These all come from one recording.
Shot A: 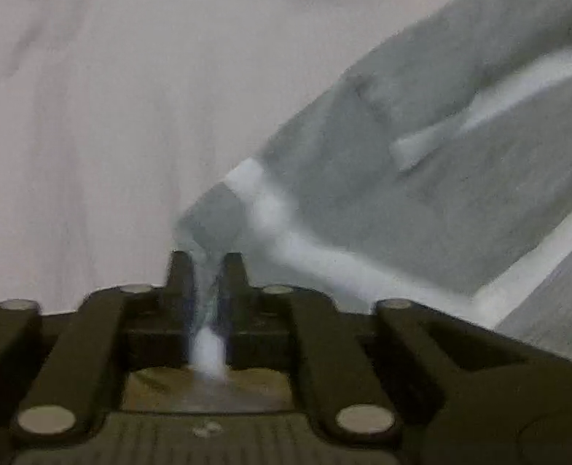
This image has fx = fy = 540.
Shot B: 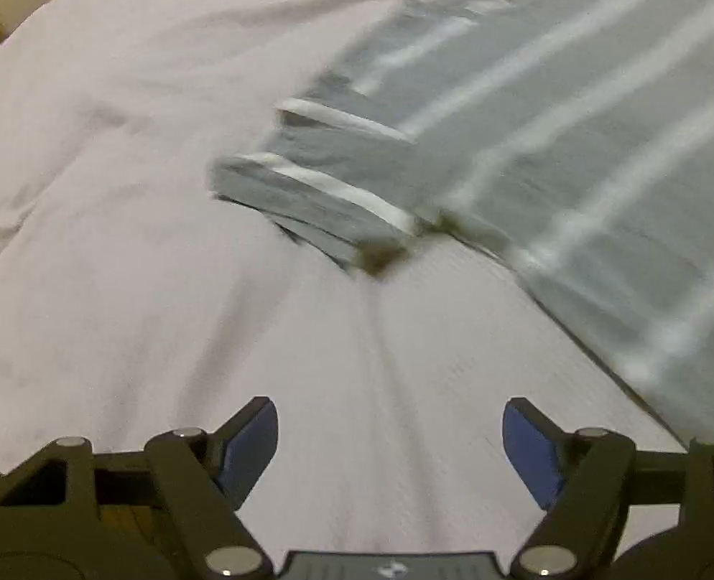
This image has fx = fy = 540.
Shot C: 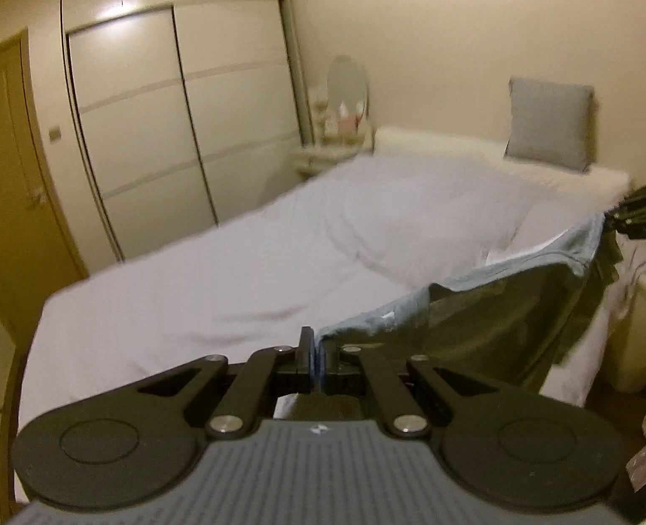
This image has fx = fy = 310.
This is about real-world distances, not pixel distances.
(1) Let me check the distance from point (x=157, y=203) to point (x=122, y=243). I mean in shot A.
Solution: 1.7 cm
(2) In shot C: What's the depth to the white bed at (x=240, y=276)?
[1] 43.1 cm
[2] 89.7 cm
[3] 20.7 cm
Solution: 2
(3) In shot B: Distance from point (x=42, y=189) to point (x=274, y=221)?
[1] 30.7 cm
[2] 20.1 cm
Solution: 1
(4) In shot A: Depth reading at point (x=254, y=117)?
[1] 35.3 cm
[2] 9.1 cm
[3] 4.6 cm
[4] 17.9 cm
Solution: 4
